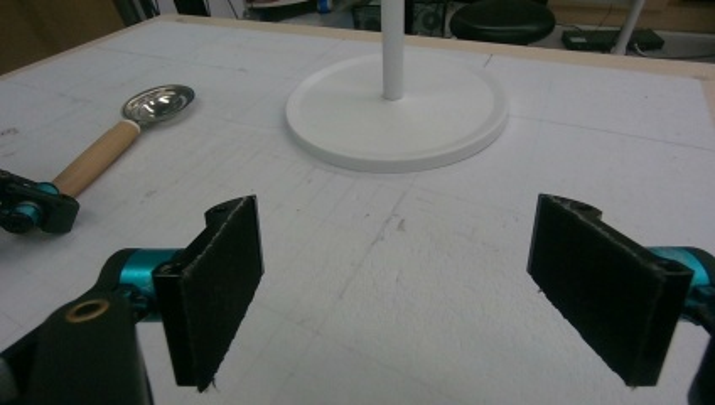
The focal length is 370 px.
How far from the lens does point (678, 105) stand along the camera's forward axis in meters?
0.315

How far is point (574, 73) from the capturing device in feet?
1.231

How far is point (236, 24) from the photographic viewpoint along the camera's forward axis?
60.4cm

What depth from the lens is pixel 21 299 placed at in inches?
8.71

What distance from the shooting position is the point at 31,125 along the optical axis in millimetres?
393

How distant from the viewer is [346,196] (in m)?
0.265

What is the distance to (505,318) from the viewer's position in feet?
0.612

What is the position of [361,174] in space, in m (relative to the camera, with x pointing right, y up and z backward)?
(0.004, 0.021, -0.282)

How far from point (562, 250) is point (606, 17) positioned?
2.388 metres

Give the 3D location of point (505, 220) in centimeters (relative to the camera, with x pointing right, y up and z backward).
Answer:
(9.5, -1.2, -23.5)

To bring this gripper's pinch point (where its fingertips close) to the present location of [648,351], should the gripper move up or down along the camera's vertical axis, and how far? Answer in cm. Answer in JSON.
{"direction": "down", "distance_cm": 2.1}

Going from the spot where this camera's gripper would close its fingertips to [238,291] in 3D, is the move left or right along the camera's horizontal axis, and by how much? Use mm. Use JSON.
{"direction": "left", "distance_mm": 36}

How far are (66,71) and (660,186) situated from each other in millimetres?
687

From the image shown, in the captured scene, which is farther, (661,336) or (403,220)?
(403,220)

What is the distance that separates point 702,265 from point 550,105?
301 millimetres

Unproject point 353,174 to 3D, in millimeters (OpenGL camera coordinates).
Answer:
(-3, 21, -283)

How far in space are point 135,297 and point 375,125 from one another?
0.263 metres

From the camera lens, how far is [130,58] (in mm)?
528

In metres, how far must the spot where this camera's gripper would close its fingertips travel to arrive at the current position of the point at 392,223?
0.130

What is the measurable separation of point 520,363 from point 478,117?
20.5 centimetres

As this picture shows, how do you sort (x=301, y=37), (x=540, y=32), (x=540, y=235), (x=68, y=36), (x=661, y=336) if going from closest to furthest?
(x=661, y=336) < (x=540, y=235) < (x=301, y=37) < (x=540, y=32) < (x=68, y=36)

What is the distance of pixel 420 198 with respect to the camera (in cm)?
25.6

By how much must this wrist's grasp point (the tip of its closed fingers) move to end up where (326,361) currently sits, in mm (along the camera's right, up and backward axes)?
(-24, -71, -65)

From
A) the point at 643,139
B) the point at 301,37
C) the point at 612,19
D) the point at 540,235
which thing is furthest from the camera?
the point at 612,19

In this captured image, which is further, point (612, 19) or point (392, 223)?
point (612, 19)

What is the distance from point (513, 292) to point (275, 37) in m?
0.490

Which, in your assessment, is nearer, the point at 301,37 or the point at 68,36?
the point at 301,37
